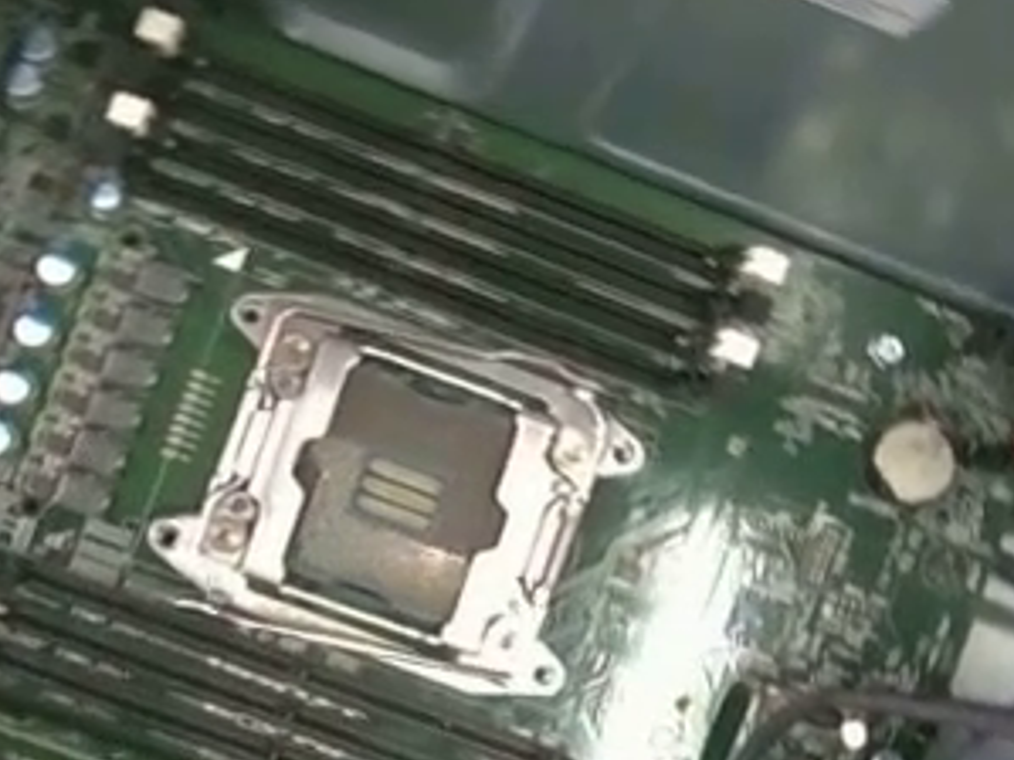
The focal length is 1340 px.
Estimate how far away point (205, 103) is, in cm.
31.1
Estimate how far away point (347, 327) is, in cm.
31.5
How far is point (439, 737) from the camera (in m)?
0.32
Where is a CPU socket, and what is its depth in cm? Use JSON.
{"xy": [401, 483], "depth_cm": 31.5}
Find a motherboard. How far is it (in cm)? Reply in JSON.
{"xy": [289, 493], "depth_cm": 30.9}
